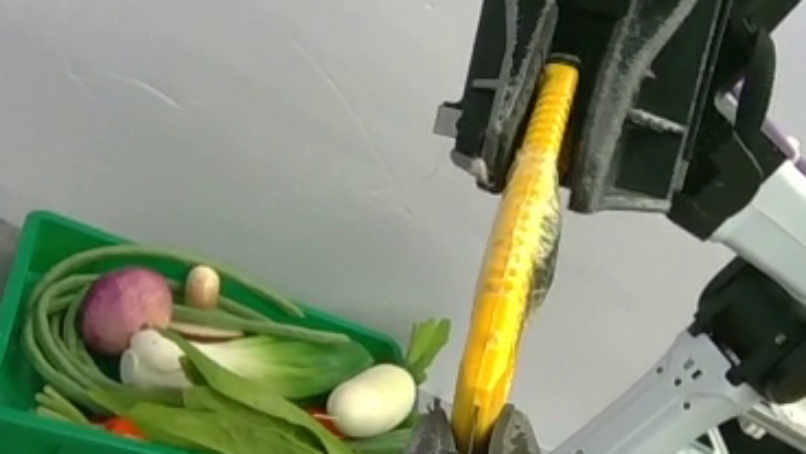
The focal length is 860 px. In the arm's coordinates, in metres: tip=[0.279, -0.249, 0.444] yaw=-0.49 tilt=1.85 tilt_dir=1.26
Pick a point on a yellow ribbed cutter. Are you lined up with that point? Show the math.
Yellow ribbed cutter: at (520, 259)
Going straight down, the gripper lands at: (473, 430)
Error right in the image: about -0.005 m (measured in the arm's xy plane; from this camera angle, the point appears right of the landing spot)
Error up in the image: about 0.019 m
Image right, in the arm's axes = (cos(yaw), sin(yaw)) = (cos(-0.49), sin(-0.49)) = (0.882, -0.471)
Image up, in the arm's axes = (-sin(yaw), cos(yaw)) = (0.471, 0.882)
Move = error right * image right + error up * image up = -0.005 * (0.882, -0.471) + 0.019 * (0.471, 0.882) = (0.005, 0.019) m
Target = tip + move = (0.279, -0.249) + (0.005, 0.019) = (0.284, -0.230) m
Length of the move = sqrt(0.005^2 + 0.019^2) = 0.01965 m
Lined up (within 0.02 m)? 0.01965 < 0.02, so yes
